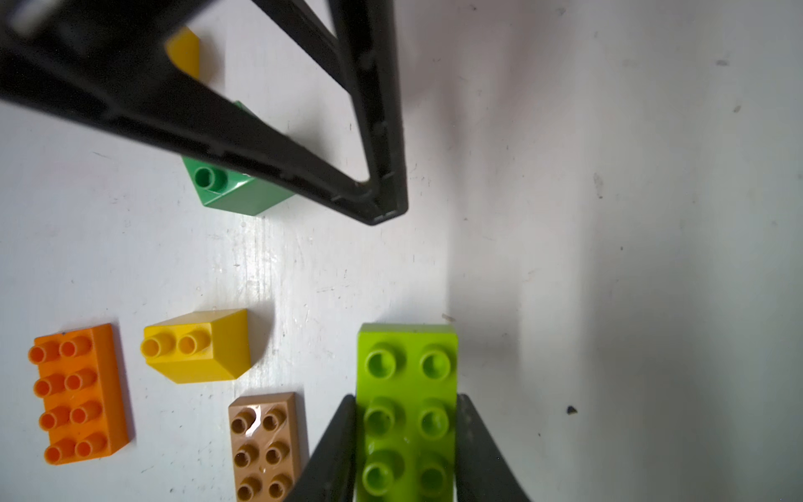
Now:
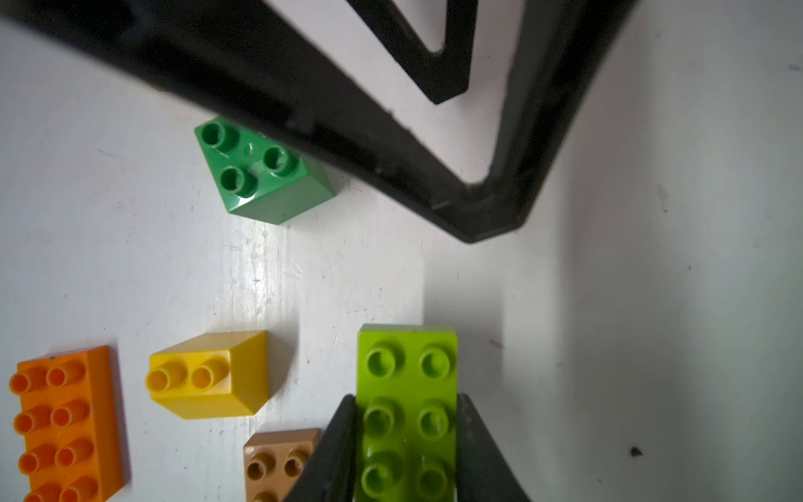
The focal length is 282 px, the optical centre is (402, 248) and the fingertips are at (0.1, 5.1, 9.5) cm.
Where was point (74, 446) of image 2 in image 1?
[85, 407]
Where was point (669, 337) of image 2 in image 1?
[603, 311]
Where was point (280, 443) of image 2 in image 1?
[260, 403]
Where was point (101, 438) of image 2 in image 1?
[108, 400]
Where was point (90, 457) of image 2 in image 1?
[99, 416]
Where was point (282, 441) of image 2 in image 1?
[262, 402]
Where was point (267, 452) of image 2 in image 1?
[249, 411]
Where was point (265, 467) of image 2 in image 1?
[246, 422]
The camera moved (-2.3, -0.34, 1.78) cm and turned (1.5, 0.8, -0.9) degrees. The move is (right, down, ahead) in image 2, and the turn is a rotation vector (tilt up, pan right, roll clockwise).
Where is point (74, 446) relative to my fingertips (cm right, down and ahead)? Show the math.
In image 1: (85, 407)
Lens distortion: small
Without the rotation = (85, 407) rotated by (-1.5, -0.8, 0.9) degrees = (68, 414)
Parallax in y = 414 - 446 = -32 px
Pixels from centre = 414 - 248 = 166 px
Depth = (focal length × move down - pixels from centre × move ahead) / parallax = (282 × (-0.34) - 166 × 1.78) / (-32) = (-95.88 - 295.48) / (-32) = -391.36 / (-32) = 12.2 cm
Right of the camera ≈ -14.2 cm
Down from the camera ≈ 8.0 cm
From the fingertips = (right, down, depth) - fingertips = (-14.2, 8.0, 12.2) - (0.1, 5.1, 9.5) = (-14.3, 2.9, 2.7) cm
Would the fingertips close on that exact spot? no
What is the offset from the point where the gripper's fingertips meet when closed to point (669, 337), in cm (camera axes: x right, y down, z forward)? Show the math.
In image 1: (603, 311)
Lens distortion: small
Without the rotation = (603, 311) rotated by (-1.5, -0.8, 0.9) degrees = (597, 321)
Parallax in x = 597 - 669 = -72 px
Pixels from centre = 597 - 402 = 195 px
Depth = (focal length × move right - pixels from centre × move ahead) / parallax = (282 × (-2.3) - 195 × 1.78) / (-72) = (-648.6 - 347.1) / (-72) = -995.7 / (-72) = 13.8 cm
Right of the camera ≈ 13.1 cm
Down from the camera ≈ 4.1 cm
From the fingertips = (right, down, depth) - fingertips = (13.1, 4.1, 13.8) - (0.1, 5.1, 9.5) = (13.0, -1.0, 4.3) cm
Would the fingertips close on that exact spot? no
